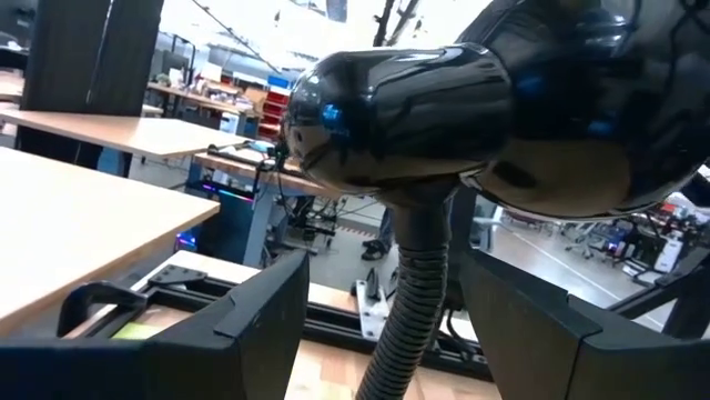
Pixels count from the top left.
- At what distance from the camera does pixel (34,96) appear? Tell me briefly.
- Around 5.8 feet.
- How far away does pixel (668,235) sit from the point where this was shot? Tell me briefly.
- Roughly 14.0 feet from the viewpoint.
- Now determine: pixel (275,247) or pixel (94,27), which is farther from the camera? Tell me briefly.
- Farther: pixel (275,247)
- Give the range difference of pixel (231,152) relative to pixel (382,288). Tell me briefly.
- About 4.7 feet further away.
- what is distance of pixel (95,39) to the camera
Tell me briefly.
- Somewhere near 6.6 feet.
